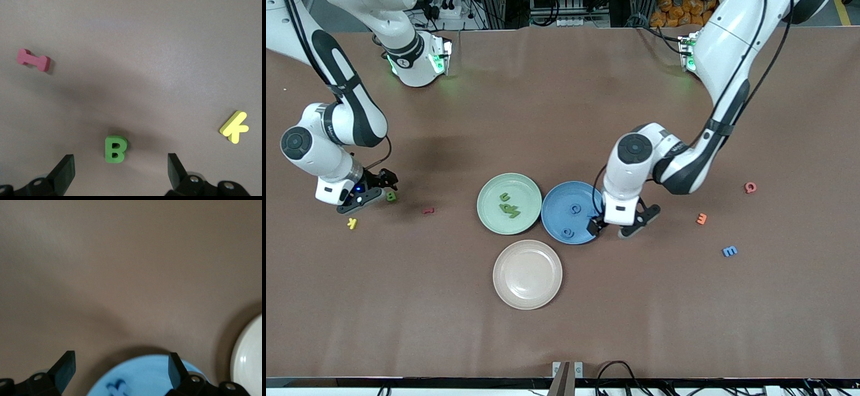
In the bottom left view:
Comparing the point at column 2, row 296 and the point at column 196, row 212, the smaller distance from the camera belongs to the point at column 2, row 296.
Comparing the point at column 184, row 351 and the point at column 33, row 292, the smaller distance from the camera belongs to the point at column 33, row 292.
Seen from the camera, the blue plate at column 155, row 373 lies at a depth of 228 millimeters.
The point at column 60, row 354 has a depth from the camera of 214 millimeters.
